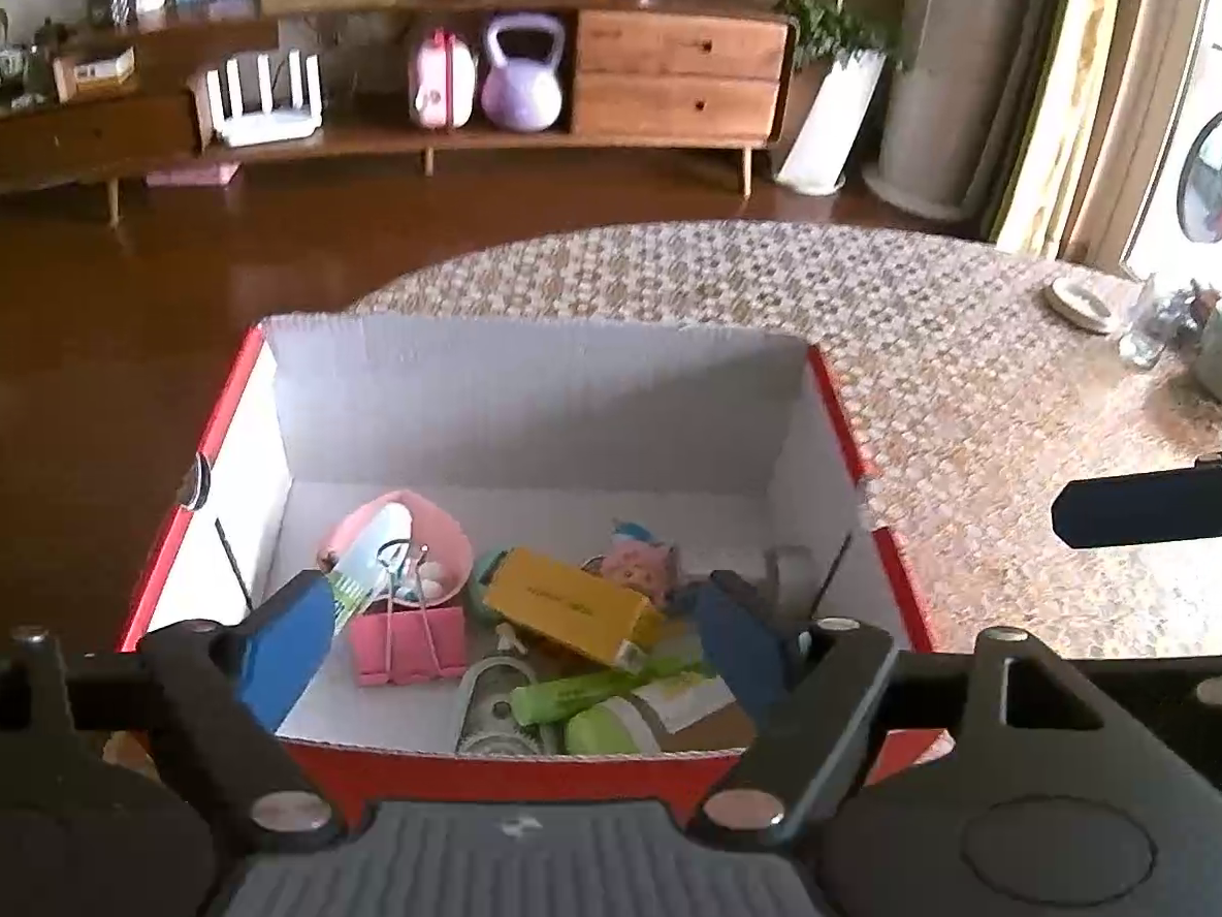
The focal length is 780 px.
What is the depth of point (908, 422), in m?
0.484
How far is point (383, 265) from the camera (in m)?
1.574
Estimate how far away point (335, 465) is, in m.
0.420
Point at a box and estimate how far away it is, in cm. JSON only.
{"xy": [837, 424], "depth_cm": 32.3}
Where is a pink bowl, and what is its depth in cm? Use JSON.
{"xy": [450, 538], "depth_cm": 36.4}
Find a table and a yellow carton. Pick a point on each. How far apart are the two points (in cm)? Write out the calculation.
Table: pixel (992, 373), depth ≈ 53.0 cm
Yellow carton: pixel (569, 605), depth ≈ 31.4 cm
Gap in the image plane ≈ 37.1 cm
Depth gap = 53.0 − 31.4 = 21.6 cm
Distance = √(gap in the image plane² + depth gap²) = √(37.1² + 21.6²) = 42.9 cm
